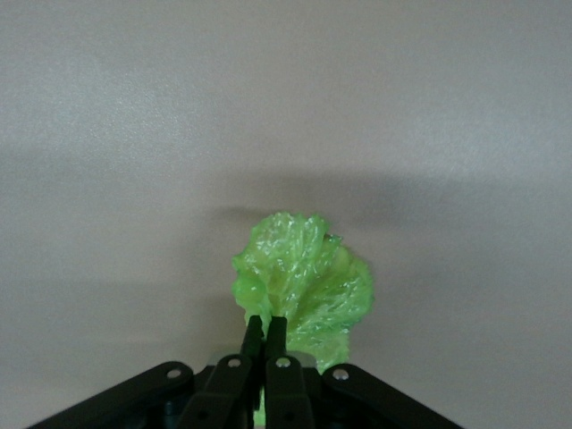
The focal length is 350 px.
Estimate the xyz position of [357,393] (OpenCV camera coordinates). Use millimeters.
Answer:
(20, 51, 100)

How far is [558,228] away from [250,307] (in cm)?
20.5

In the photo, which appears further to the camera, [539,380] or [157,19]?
[539,380]

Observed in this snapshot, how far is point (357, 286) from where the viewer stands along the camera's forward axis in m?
0.179

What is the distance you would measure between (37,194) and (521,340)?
0.315m

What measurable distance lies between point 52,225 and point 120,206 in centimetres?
3.9

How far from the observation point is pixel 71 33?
0.581 ft

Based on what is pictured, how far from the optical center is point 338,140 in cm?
19.9

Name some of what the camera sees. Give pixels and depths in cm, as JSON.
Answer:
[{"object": "lettuce", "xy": [304, 286], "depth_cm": 16.9}]

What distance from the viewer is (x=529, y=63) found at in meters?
0.202

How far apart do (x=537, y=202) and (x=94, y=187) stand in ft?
0.876

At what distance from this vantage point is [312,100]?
19.4 centimetres

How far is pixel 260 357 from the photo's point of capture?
130mm

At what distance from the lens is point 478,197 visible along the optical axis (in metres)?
0.213

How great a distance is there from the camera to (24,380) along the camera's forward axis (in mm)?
206

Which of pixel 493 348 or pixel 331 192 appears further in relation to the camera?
pixel 493 348

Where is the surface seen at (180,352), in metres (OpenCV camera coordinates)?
(-0.067, 0.082, 0.211)

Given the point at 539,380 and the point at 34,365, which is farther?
the point at 539,380
